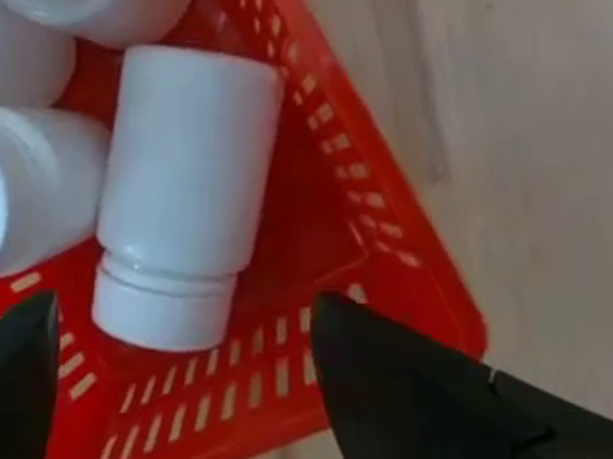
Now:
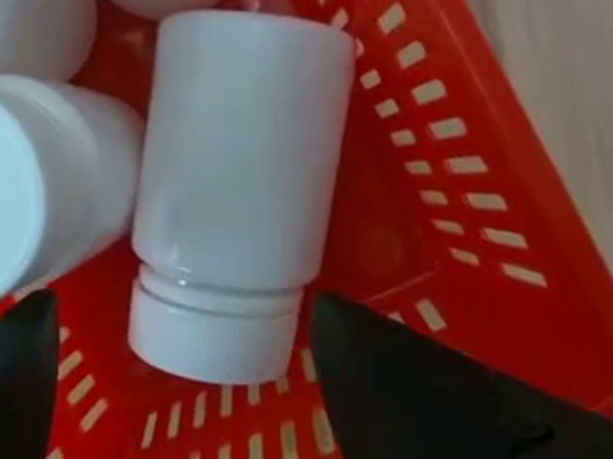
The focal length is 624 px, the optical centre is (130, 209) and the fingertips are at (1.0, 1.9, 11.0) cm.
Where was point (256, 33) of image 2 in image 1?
[187, 66]
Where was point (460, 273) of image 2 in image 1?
[378, 259]
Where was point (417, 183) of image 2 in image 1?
[342, 184]
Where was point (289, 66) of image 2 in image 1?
[214, 94]
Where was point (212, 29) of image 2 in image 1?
[153, 63]
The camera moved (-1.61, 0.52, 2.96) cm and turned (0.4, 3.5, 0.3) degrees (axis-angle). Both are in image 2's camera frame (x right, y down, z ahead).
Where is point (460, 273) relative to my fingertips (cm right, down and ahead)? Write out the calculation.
In image 1: (378, 259)
Lens distortion: small
Corrected for the turn = (378, 259) rotated by (-0.4, -3.5, -0.3) degrees = (335, 261)
Shift in x = 335 - 460 = -125 px
Pixels from centre = 335 - 130 = 205 px
Depth = (focal length · move right - pixels from centre · move ahead) / shift = (624 · (-1.61) - 205 · 2.96) / (-125) = (-1004.64 - 606.8) / (-125) = -1611.44 / (-125) = 12.9 cm
Right of the camera = (x - centre x) · depth / focal length = (460 - 130) · 12.9 / 624 = 6.8 cm
Down from the camera = (y - centre y) · depth / focal length = (273 - 209) · 12.9 / 624 = 1.3 cm
Offset = (right, down, depth) - fingertips = (6.8, 1.3, 12.9) - (1.0, 1.9, 11.0) = (5.8, -0.6, 1.9) cm
Between the fingers? no
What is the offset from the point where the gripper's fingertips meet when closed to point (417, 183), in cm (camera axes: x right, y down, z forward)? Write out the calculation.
In image 1: (342, 184)
Lens distortion: small
Corrected for the turn = (342, 184) rotated by (-0.4, -3.5, -0.3) degrees = (300, 188)
Shift in x = 300 - 417 = -117 px
Pixels from centre = 300 - 130 = 170 px
Depth = (focal length · move right - pixels from centre · move ahead) / shift = (624 · (-1.61) - 170 · 2.96) / (-117) = (-1004.64 - 503.2) / (-117) = -1507.84 / (-117) = 12.9 cm
Right of the camera = (x - centre x) · depth / focal length = (417 - 130) · 12.9 / 624 = 5.9 cm
Down from the camera = (y - centre y) · depth / focal length = (183 - 209) · 12.9 / 624 = -0.5 cm
Offset = (right, down, depth) - fingertips = (5.9, -0.5, 12.9) - (1.0, 1.9, 11.0) = (4.9, -2.4, 1.9) cm
Between the fingers? no
